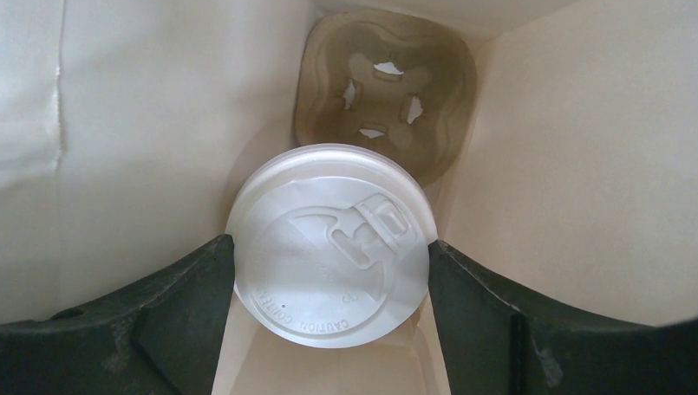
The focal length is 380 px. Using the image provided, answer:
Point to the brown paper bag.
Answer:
(149,118)

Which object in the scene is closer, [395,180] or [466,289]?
[466,289]

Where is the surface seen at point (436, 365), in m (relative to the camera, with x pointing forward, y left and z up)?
(0.202, -0.047, -0.090)

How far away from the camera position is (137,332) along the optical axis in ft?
0.239

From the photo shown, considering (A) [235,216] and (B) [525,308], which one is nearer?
(B) [525,308]

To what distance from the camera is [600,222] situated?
0.472ft

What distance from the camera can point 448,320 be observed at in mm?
119

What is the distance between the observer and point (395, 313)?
5.82 inches

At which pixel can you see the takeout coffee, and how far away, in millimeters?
(331, 243), 140 millimeters

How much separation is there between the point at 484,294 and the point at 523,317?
0.061ft

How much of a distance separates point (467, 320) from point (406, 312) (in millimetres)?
48

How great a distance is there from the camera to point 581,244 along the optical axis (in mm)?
152

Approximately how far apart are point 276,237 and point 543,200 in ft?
0.373

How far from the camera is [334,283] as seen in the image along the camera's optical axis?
0.145 metres

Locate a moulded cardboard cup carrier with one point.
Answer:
[383, 100]

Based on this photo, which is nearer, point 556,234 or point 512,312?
point 512,312

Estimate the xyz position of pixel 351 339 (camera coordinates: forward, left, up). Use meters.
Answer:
(0.150, -0.001, -0.057)

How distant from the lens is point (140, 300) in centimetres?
8.2

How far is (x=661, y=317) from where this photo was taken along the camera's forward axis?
0.447 feet

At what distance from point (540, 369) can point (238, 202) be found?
0.347ft
